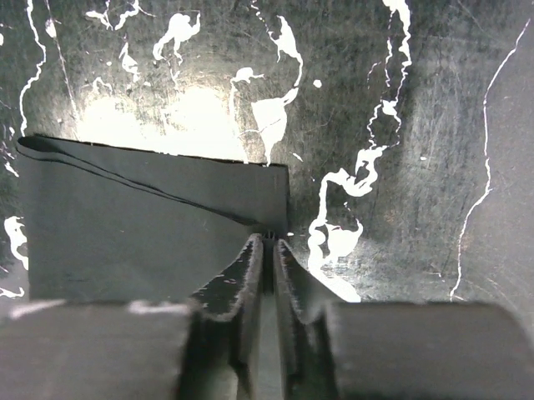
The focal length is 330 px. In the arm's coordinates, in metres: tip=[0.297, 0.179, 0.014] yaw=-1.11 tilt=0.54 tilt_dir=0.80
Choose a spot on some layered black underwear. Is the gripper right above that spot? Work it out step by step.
Layered black underwear: pixel (125, 242)
Spot straight below the gripper: (268, 242)
Offset right in the picture ≈ -0.075 m
Offset up in the picture ≈ -0.005 m
Picture right, in the arm's axes = (cos(yaw), sin(yaw)) = (cos(-1.11), sin(-1.11)) = (0.445, -0.896)
Picture up, in the arm's axes = (-sin(yaw), cos(yaw)) = (0.896, 0.445)
Move = offset right * picture right + offset up * picture up = -0.075 * (0.445, -0.896) + (-0.005) * (0.896, 0.445) = (-0.038, 0.065) m
New position = tip + move = (0.297, 0.179) + (-0.038, 0.065) = (0.259, 0.244) m
Distance to move = sqrt((-0.038)^2 + 0.065^2) = 0.075 m
Lined up (within 0.02 m)? 0.075 >= 0.02, so no
